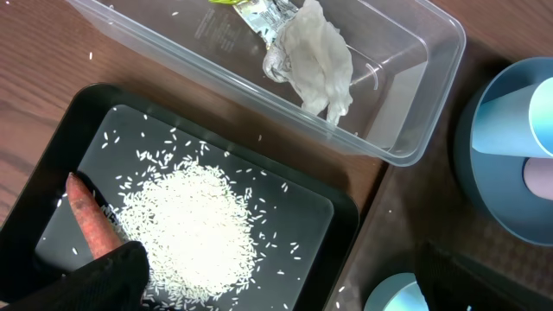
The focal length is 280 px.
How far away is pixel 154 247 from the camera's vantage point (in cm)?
26.7

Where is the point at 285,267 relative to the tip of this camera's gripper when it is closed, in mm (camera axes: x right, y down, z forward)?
(8, 82, 195)

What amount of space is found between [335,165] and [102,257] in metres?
0.254

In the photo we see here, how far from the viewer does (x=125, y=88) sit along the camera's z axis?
0.271 metres

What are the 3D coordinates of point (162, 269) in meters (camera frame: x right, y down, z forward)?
(-0.112, 0.109, 0.267)

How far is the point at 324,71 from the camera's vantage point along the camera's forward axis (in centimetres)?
25.1

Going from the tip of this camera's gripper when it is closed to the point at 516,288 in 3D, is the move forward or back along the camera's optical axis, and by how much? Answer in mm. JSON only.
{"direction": "back", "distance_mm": 34}

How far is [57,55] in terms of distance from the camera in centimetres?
26.2

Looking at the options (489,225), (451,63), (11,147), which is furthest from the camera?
(489,225)

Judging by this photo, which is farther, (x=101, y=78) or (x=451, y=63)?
(x=101, y=78)

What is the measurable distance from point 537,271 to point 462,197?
0.140 metres

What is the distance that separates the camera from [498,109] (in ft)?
0.942

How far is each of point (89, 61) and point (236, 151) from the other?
16.4 cm

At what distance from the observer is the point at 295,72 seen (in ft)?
0.811

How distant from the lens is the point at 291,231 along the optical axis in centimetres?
29.2

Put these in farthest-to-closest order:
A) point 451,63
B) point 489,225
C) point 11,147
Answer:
point 489,225
point 11,147
point 451,63

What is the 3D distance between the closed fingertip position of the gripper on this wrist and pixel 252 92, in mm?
136

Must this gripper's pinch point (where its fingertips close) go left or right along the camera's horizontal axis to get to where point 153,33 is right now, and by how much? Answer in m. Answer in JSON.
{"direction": "left", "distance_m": 0.085}

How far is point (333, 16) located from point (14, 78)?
1.003 ft

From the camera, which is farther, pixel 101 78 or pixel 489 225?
pixel 489 225

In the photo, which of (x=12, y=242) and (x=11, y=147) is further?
(x=11, y=147)

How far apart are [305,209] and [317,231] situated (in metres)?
0.028

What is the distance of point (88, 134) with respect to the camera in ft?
0.840

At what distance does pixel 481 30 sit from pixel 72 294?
0.457 meters

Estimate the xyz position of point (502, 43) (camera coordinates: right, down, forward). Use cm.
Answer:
(28.5, -14.3, 35.4)

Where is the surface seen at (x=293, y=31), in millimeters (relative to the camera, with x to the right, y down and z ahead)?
(12, -105, 235)

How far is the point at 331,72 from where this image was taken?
10.01 inches
